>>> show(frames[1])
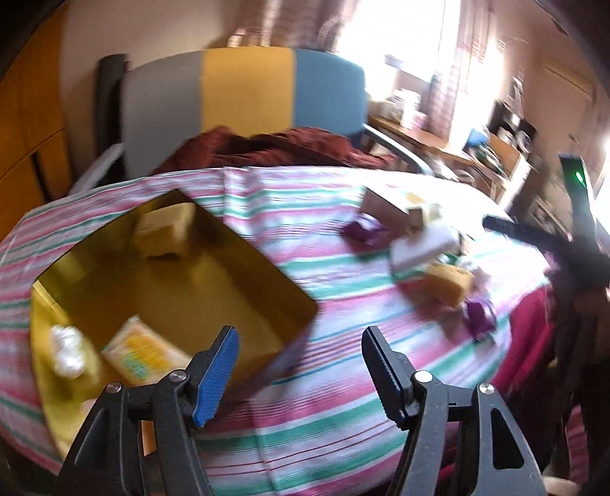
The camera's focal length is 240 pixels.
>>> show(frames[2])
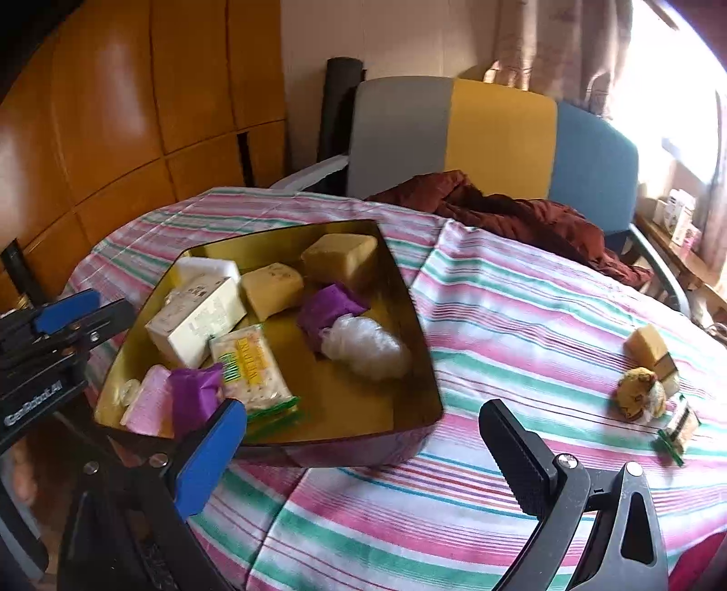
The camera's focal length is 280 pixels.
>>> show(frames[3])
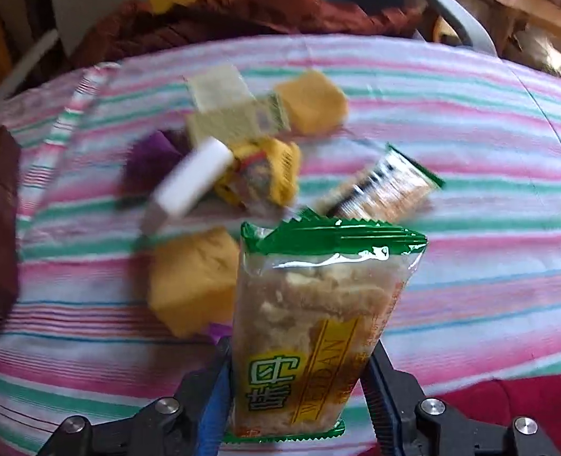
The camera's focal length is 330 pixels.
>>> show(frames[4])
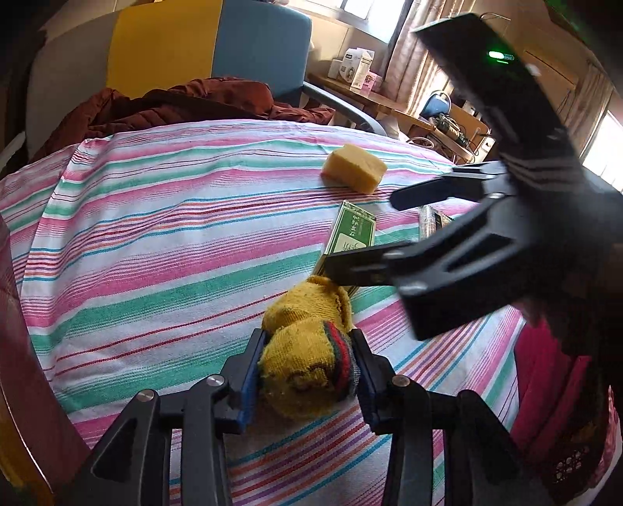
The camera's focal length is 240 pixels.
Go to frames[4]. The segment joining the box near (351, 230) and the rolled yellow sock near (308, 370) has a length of 108 mm.
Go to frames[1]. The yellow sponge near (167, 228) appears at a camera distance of 238 mm.
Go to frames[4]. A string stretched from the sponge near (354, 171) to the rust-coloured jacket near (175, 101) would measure 369 mm.
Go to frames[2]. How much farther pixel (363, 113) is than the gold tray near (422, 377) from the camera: 657 mm.
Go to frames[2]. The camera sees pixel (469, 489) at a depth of 157 mm.
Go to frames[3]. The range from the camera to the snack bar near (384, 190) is 256 mm.
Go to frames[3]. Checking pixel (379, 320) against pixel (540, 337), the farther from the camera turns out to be pixel (540, 337).
